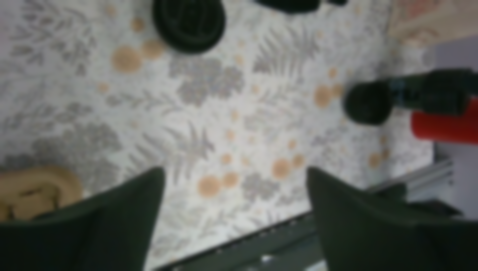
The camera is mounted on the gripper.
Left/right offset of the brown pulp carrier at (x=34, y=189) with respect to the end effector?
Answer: left by 0.248 meters
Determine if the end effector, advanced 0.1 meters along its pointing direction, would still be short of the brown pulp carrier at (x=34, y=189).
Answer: no
